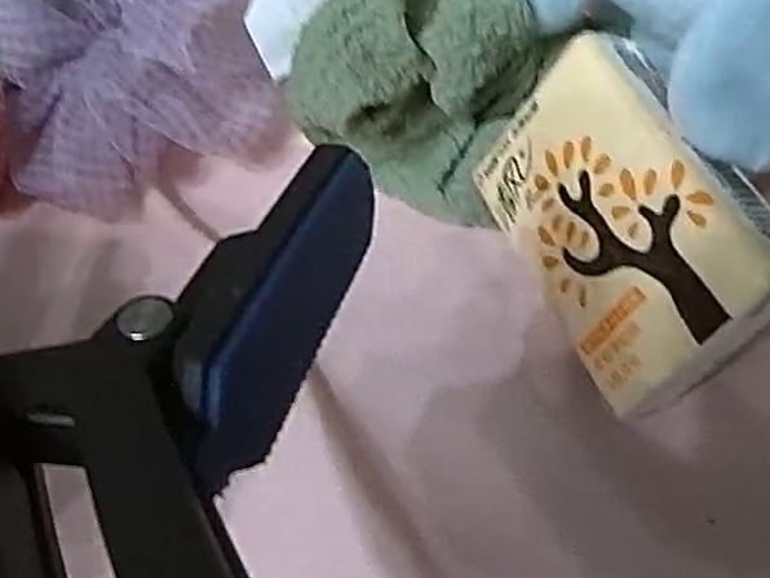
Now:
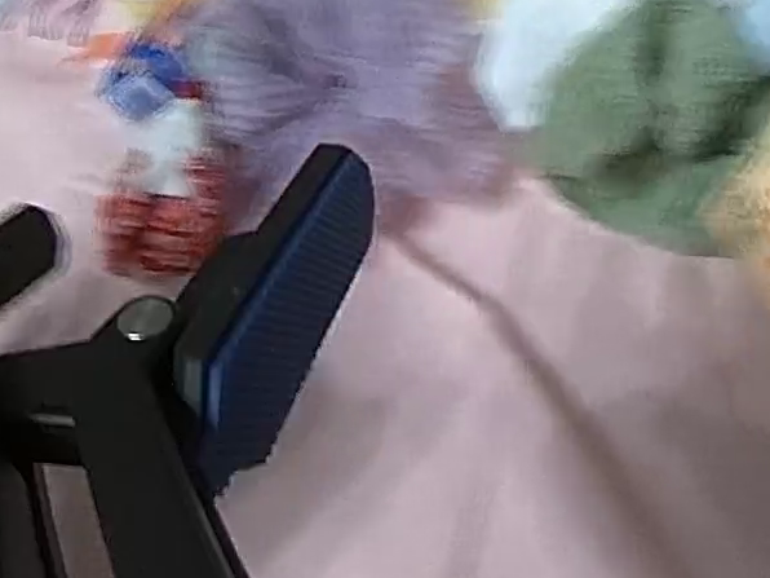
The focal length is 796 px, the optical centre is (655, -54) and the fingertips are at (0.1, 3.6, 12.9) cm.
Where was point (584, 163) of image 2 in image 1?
[342, 115]
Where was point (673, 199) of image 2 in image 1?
[444, 162]
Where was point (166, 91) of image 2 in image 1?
out of view
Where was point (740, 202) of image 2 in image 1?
[515, 167]
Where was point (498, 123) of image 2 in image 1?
[269, 72]
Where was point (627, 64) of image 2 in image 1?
[391, 9]
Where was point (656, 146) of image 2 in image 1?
[427, 102]
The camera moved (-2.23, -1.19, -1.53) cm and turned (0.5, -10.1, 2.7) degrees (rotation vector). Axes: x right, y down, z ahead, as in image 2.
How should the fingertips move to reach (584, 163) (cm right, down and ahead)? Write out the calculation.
In image 1: (342, 115)
Lens distortion: too large to triangulate
Depth by eye ≈ 20.1 cm
Right of the camera = (x - centre x) · depth / focal length = (584 - 655) · 20.1 / 796 = -1.8 cm
Down from the camera = (y - centre y) · depth / focal length = (163 - (-54)) · 20.1 / 796 = 5.5 cm
Offset = (right, down, depth) - fingertips = (-1.8, 5.5, 20.1) - (0.1, 3.6, 12.9) = (-1.9, 1.9, 7.2) cm
If I closed now, would that point be between the fingertips? no
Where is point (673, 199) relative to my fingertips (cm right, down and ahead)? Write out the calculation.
In image 1: (444, 162)
Lens distortion: too large to triangulate
Depth by eye ≈ 22.0 cm
Right of the camera ≈ 0.5 cm
Down from the camera ≈ 7.3 cm
Offset = (right, down, depth) - fingertips = (0.5, 7.3, 22.0) - (0.1, 3.6, 12.9) = (0.4, 3.7, 9.1) cm
If I closed now, would that point be between the fingertips? no
